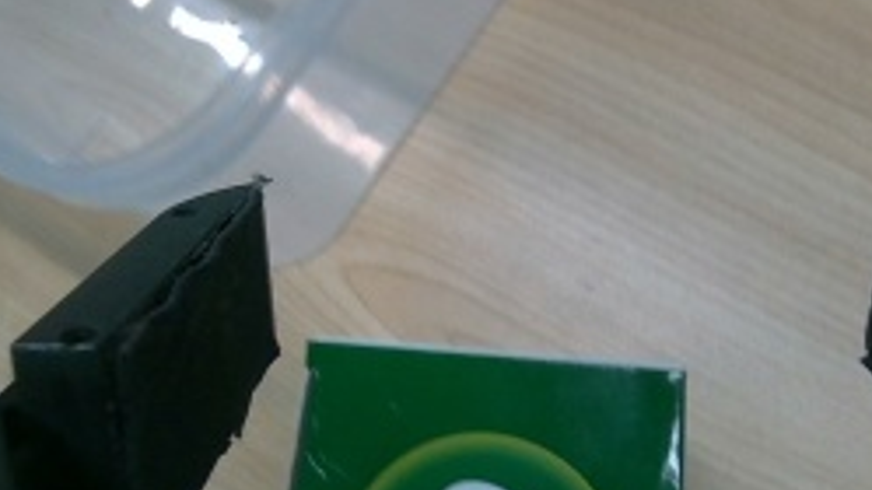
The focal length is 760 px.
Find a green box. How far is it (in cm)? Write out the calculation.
Location: (492, 463)
Edge pixels: (294, 468), (679, 476)
Size in pixels = √((679 − 294)² + (476 − 468)²) = 385 px
Real size ≈ 7.2 cm
Distance from the camera = focal length × real size / size in pixels = 760 × 7.2 / 385 = 14.2 cm
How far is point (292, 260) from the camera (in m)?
0.23
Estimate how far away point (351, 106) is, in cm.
21.7
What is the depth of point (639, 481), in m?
0.14
